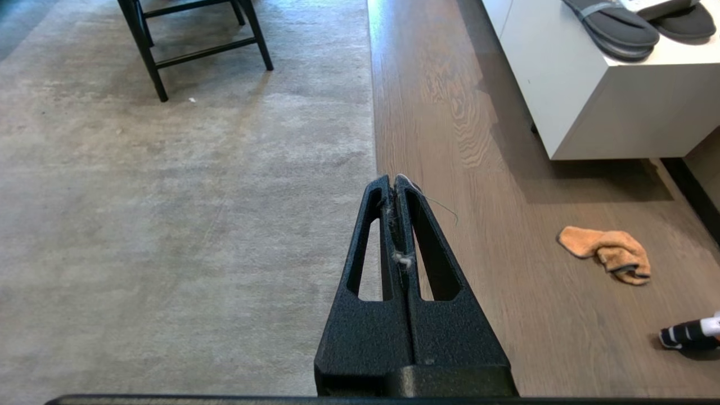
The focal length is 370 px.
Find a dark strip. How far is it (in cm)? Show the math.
Position in the image: (201, 54)
Opposite edges: (156, 66), (255, 39)
Size in pixels = sqrt((255 - 156)^2 + (66 - 39)^2) = 103 px
Real size ≈ 34.5 cm
Distance = focal length * real size / size in pixels = 370 * 34.5 / 103 = 123.9 cm
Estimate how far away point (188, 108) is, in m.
1.279
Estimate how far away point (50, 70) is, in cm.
141.7
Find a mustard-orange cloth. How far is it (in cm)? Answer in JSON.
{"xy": [621, 253], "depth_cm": 90.4}
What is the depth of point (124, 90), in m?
1.339
